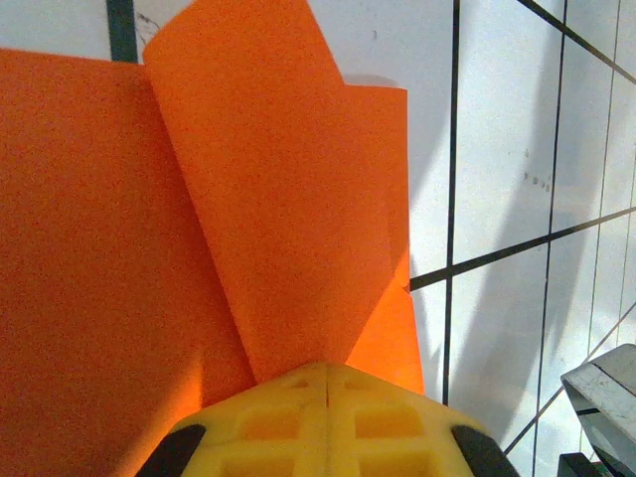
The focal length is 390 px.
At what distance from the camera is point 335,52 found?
0.089 meters

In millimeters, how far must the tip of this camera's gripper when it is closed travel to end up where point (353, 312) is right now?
18

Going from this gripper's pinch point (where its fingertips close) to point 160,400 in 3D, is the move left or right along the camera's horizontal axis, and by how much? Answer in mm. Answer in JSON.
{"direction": "left", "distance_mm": 29}

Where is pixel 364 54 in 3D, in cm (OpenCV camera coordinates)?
(1.2, -4.6, 9.5)

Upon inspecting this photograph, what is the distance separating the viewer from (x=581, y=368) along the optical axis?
11.6cm

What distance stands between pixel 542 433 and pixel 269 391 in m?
0.222

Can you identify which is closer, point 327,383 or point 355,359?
point 327,383

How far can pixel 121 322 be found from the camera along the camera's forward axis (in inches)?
2.51

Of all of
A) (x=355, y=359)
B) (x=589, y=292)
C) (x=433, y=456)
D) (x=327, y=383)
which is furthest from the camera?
(x=589, y=292)

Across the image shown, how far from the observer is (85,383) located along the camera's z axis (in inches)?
2.40

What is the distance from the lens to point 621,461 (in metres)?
0.115

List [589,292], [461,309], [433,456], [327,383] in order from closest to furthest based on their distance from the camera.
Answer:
[433,456]
[327,383]
[461,309]
[589,292]

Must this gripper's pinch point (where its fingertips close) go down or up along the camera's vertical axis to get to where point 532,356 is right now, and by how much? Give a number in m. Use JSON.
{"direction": "down", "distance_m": 0.025}

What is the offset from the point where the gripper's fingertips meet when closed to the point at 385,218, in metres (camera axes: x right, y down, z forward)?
(0.016, -0.040, 0.008)

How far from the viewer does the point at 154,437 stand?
69mm

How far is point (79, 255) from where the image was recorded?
0.058 meters

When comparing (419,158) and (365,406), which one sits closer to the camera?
(365,406)

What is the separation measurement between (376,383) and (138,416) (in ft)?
0.146

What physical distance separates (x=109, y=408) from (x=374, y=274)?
0.064m

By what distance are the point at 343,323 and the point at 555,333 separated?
18.7cm

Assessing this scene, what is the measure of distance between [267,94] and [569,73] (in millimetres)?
195

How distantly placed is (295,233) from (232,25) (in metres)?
0.039

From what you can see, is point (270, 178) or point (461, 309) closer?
point (270, 178)

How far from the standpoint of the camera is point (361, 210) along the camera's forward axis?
0.306 feet

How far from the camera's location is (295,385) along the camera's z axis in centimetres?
7.9

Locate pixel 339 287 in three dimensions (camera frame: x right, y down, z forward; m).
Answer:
(0.005, 0.011, 0.092)

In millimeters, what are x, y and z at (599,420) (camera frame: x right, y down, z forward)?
(79, 50, 109)
